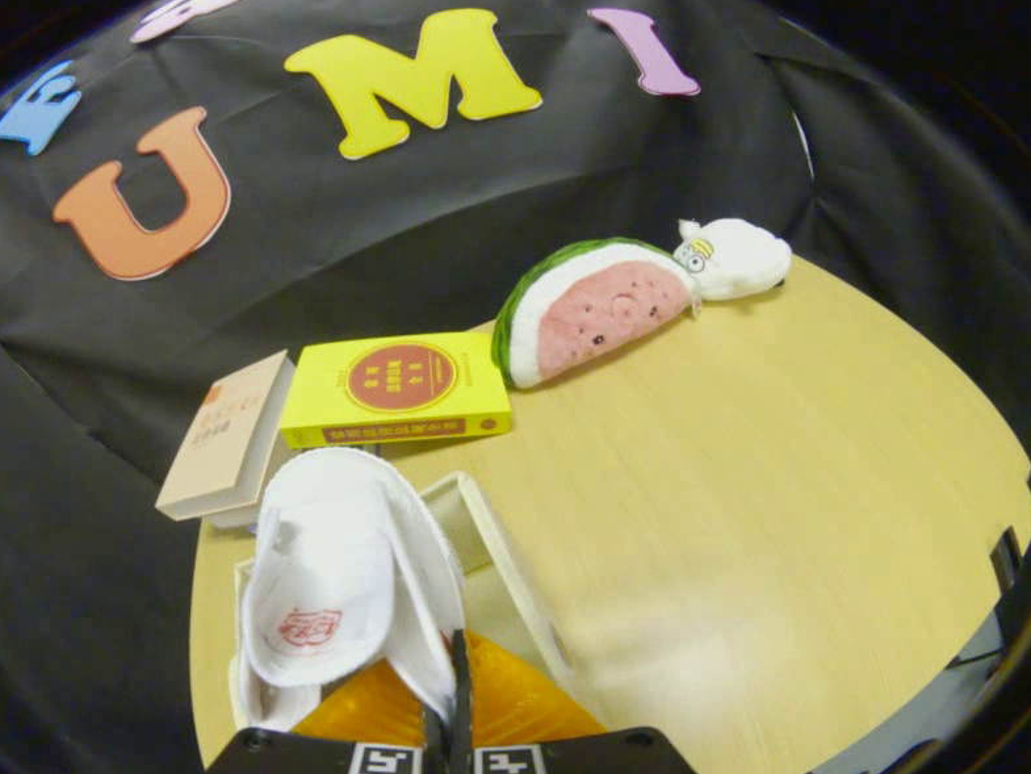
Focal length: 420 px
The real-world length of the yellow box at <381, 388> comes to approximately twenty-five centimetres.
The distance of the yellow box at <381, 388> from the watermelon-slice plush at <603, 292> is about twenty-nine centimetres.
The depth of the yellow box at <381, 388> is forty-seven centimetres.
